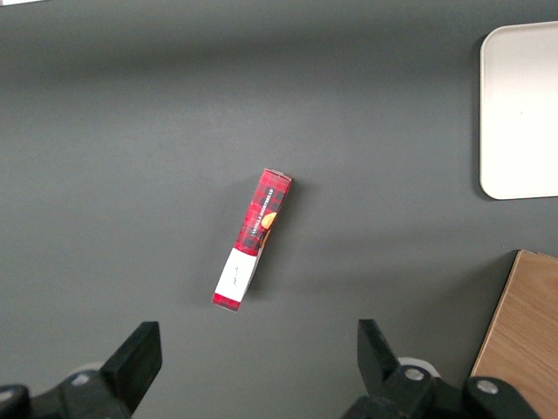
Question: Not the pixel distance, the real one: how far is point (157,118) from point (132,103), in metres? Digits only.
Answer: 0.046

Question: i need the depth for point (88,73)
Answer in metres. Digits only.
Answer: 0.535

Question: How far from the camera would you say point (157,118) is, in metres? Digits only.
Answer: 0.541

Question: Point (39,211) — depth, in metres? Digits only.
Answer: 0.567

